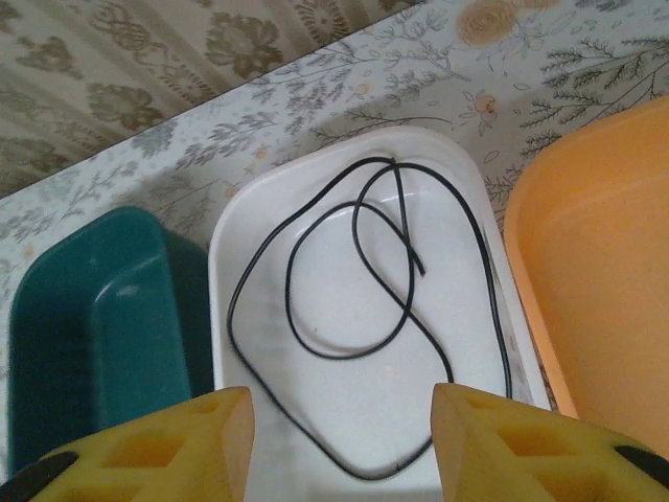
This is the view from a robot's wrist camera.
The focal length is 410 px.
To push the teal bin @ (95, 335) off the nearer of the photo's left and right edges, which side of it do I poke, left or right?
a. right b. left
a. right
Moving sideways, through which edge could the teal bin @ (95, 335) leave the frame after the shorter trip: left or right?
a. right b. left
b. left
